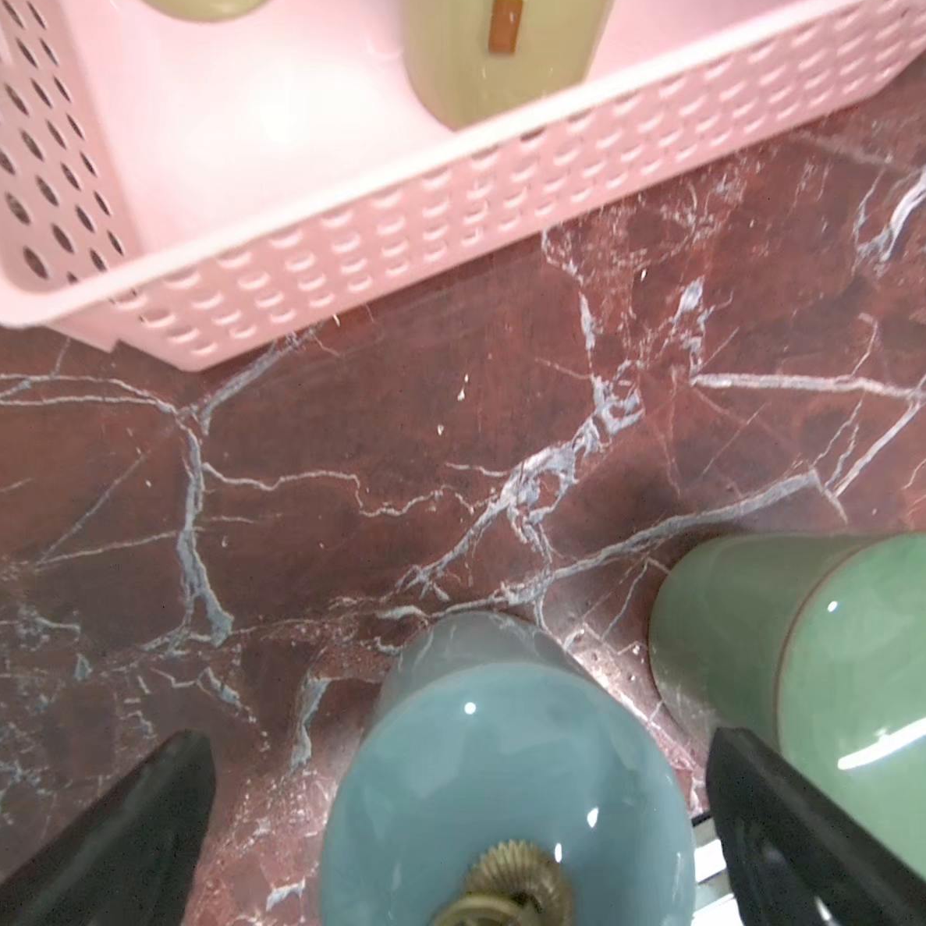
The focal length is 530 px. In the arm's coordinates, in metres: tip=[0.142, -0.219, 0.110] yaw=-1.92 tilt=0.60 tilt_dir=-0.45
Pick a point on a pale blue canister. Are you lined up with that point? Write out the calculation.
Pale blue canister: at (504, 767)
Where the gripper would land if it went straight down: (455, 727)
Error right in the image: about 0.010 m
Error up in the image: about -0.006 m
Image right, in the arm's axes = (cos(yaw), sin(yaw)) = (cos(-1.92), sin(-1.92)) = (-0.342, -0.940)
Image up, in the arm's axes = (-sin(yaw), cos(yaw)) = (0.940, -0.342)
Move = error right * image right + error up * image up = 0.010 * (-0.342, -0.940) + (-0.006) * (0.940, -0.342) = (-0.009, -0.007) m
Target = tip + move = (0.142, -0.219) + (-0.009, -0.007) = (0.133, -0.226) m
Length of the move = sqrt((-0.009)^2 + (-0.007)^2) = 0.011 m
Lined up (within 0.02 m)? 0.011 < 0.02, so yes
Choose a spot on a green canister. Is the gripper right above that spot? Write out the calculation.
Green canister: at (886, 680)
Where the gripper would land if it went straight down: (455, 727)
Error right in the image: about 0.092 m
Error up in the image: about 0.007 m
Image right, in the arm's axes = (cos(yaw), sin(yaw)) = (cos(-1.92), sin(-1.92)) = (-0.342, -0.940)
Image up, in the arm's axes = (-sin(yaw), cos(yaw)) = (0.940, -0.342)
Move = error right * image right + error up * image up = 0.092 * (-0.342, -0.940) + 0.007 * (0.940, -0.342) = (-0.025, -0.089) m
Target = tip + move = (0.142, -0.219) + (-0.025, -0.089) = (0.117, -0.308) m
Length of the move = sqrt((-0.025)^2 + (-0.089)^2) = 0.092 m
Lined up (within 0.02 m)? 0.092 >= 0.02, so no
